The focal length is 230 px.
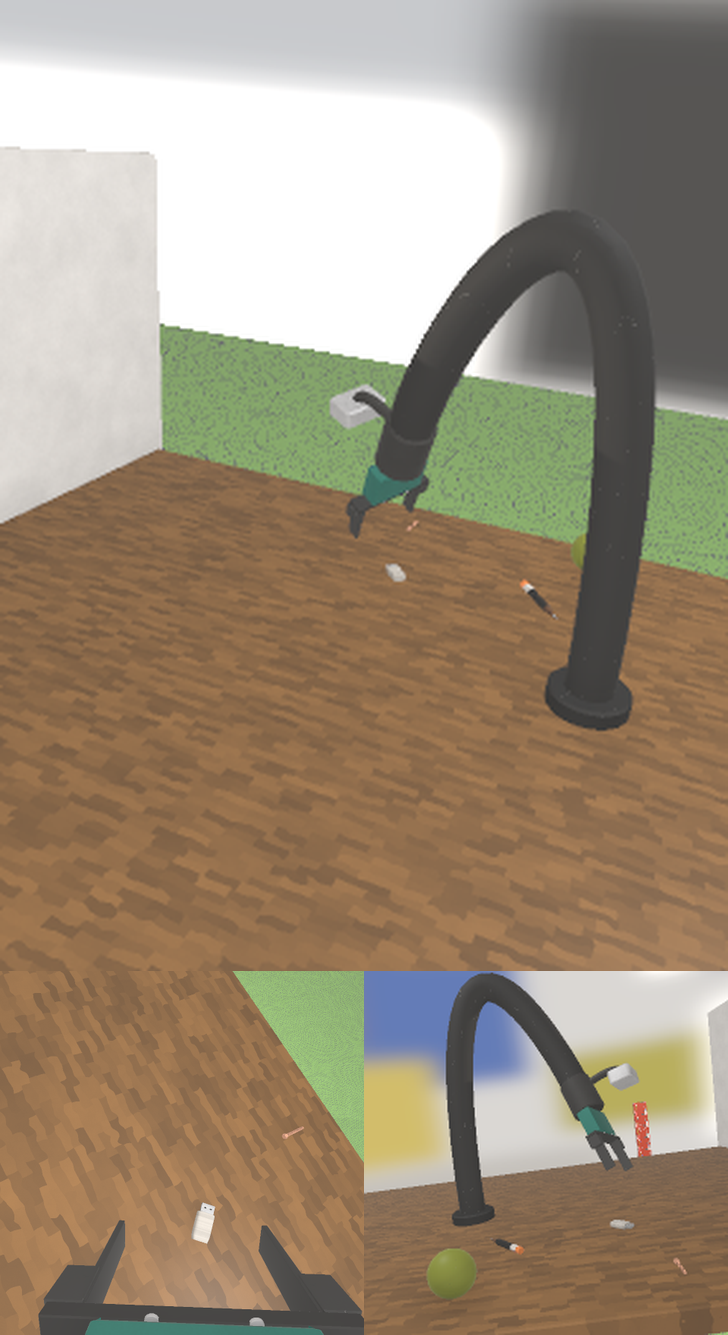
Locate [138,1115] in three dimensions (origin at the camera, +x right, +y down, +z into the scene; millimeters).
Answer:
(-48, -40, 249)

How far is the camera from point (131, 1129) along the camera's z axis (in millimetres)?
243

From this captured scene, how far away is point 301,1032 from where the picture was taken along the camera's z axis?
1.615m

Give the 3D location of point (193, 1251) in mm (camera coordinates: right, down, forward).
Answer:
(11, 98, 226)

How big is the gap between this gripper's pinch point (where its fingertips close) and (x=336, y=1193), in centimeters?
23.4

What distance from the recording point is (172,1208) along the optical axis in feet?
0.760

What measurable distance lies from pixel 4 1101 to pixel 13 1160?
2.42 inches

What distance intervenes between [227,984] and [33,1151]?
13.51 inches

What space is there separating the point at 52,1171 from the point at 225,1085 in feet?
0.711

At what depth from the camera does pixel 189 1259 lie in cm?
22.3

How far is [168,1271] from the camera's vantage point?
0.216m

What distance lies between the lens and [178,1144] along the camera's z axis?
25.1cm

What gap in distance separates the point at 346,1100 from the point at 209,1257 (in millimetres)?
1758

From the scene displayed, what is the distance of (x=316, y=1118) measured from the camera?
0.307m

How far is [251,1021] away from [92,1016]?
0.214 meters

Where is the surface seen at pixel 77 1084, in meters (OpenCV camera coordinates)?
(-0.113, -0.073, 0.241)

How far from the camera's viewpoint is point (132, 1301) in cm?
20.2

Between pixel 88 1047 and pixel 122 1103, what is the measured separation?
0.078 metres

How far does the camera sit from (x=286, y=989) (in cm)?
169.6
